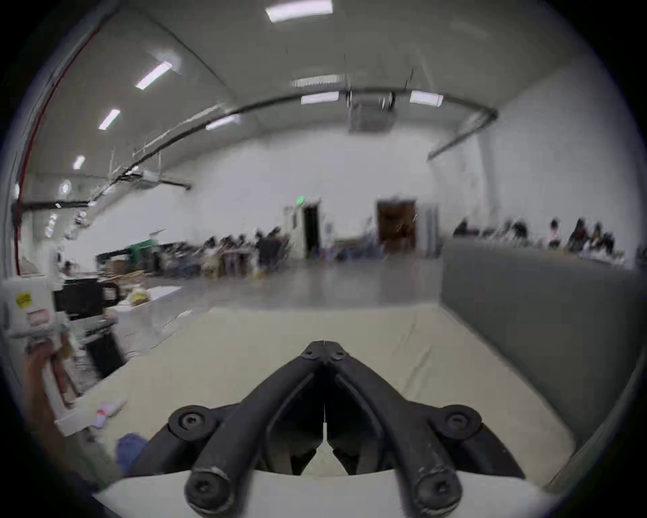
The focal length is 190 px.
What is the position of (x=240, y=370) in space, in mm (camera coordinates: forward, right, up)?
(763, -396, -530)

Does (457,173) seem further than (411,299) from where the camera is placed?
Yes

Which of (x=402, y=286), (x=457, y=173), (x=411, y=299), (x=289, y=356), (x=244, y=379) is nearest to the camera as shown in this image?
(x=244, y=379)

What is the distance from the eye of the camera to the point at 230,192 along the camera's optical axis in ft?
22.082

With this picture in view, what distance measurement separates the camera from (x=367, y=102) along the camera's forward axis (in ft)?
9.291

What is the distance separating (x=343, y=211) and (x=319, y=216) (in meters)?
0.887

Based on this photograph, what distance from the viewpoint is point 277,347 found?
97.9cm

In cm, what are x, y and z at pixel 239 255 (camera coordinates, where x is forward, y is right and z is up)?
(536.7, -250.9, 12.1)

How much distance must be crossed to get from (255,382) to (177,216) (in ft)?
30.584

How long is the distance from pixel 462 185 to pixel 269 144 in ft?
25.314

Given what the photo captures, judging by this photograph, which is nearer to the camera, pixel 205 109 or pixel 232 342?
pixel 232 342

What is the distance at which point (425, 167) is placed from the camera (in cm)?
604.1

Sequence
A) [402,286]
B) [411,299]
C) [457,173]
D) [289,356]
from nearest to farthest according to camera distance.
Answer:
1. [289,356]
2. [411,299]
3. [402,286]
4. [457,173]

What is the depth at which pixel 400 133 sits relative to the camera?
5.824 m

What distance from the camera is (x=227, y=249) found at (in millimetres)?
5425

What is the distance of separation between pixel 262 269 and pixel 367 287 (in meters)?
2.875

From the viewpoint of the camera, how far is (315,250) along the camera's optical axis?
724.3 cm

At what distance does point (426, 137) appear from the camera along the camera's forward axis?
5737 mm

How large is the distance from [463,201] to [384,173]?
3438 millimetres

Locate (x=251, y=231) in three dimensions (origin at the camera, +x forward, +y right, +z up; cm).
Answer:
(697.9, -275.1, 108.7)

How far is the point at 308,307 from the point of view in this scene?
9.659 ft

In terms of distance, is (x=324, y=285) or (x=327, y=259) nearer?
(x=324, y=285)

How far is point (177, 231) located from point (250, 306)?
7.082 meters
